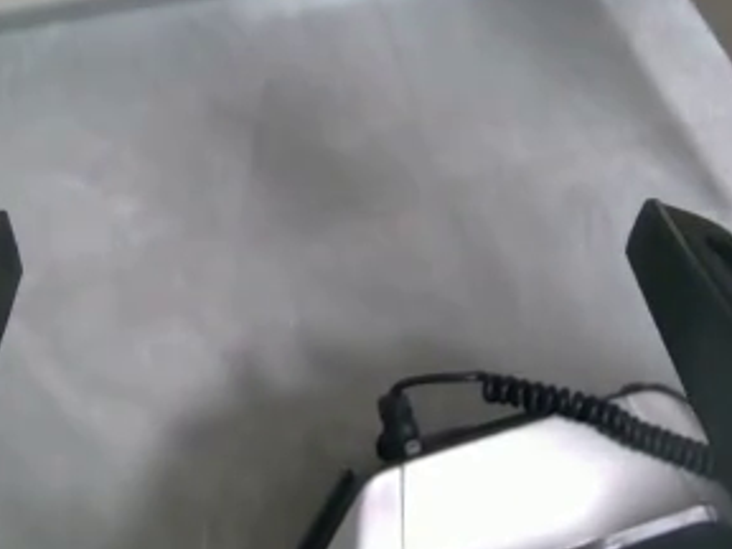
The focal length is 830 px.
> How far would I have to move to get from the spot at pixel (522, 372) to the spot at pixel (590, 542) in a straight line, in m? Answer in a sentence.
My estimate is 0.275 m.
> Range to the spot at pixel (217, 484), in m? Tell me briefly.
0.754 m from the camera.
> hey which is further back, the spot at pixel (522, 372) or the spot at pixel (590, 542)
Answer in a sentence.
The farther one is the spot at pixel (522, 372).
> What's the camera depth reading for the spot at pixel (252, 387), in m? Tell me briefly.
Maybe 0.780 m.
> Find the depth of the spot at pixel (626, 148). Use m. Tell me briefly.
Estimated at 0.933 m.
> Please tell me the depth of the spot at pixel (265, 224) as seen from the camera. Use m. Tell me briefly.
Roughly 0.813 m.
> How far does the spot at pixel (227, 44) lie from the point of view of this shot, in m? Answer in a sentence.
That's 0.842 m.
